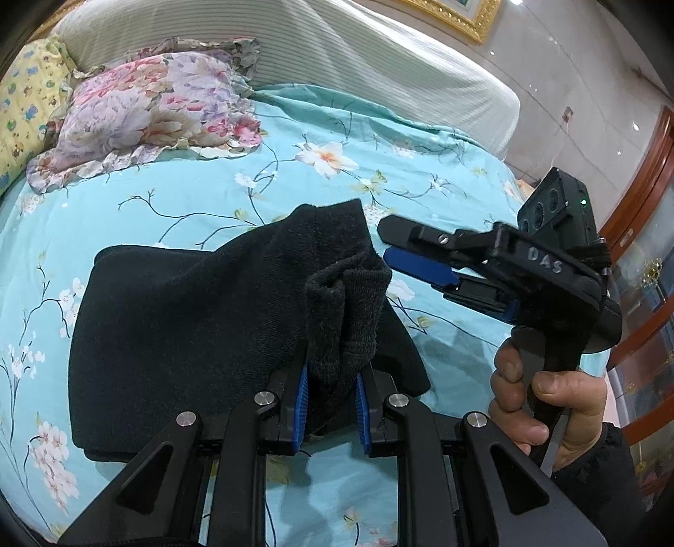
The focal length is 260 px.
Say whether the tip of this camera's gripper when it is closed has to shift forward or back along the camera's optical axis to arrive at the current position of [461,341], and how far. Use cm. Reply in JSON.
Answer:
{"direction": "forward", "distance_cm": 11.9}

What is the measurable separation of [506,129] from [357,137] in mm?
618

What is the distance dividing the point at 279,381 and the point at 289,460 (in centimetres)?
12.0

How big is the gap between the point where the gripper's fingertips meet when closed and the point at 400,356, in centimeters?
8.6

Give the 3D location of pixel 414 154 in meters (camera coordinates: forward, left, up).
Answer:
(0.537, -0.197, 0.302)

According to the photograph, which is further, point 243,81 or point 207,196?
point 243,81

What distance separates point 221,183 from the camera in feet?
1.035

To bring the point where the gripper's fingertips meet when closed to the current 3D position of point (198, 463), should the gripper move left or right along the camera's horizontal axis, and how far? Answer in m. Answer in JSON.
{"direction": "left", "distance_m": 0.038}

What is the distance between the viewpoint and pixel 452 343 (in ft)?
0.808

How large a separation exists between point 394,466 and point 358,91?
0.676 metres

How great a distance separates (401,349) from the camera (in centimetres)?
19.7

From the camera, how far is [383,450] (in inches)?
2.61

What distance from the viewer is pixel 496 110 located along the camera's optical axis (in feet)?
1.920

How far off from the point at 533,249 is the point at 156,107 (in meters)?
0.501

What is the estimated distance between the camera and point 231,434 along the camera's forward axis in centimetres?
6.0

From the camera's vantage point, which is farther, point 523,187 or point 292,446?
point 523,187

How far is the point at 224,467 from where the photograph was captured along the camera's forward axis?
0.157 feet

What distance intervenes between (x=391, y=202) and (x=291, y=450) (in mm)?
377

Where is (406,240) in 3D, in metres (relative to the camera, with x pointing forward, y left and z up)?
(0.149, -0.045, 0.026)

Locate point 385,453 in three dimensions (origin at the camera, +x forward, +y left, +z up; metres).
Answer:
(0.067, -0.017, -0.053)

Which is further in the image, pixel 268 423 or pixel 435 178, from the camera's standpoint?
pixel 435 178

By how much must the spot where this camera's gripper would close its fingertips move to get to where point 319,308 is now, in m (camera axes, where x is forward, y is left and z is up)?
(-0.039, 0.004, 0.026)

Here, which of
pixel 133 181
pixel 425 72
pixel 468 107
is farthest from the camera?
pixel 468 107

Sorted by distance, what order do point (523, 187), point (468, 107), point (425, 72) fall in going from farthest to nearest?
point (523, 187)
point (468, 107)
point (425, 72)

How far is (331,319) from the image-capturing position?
93 mm

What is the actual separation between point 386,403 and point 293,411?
0.030 m

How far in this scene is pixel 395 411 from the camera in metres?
0.073
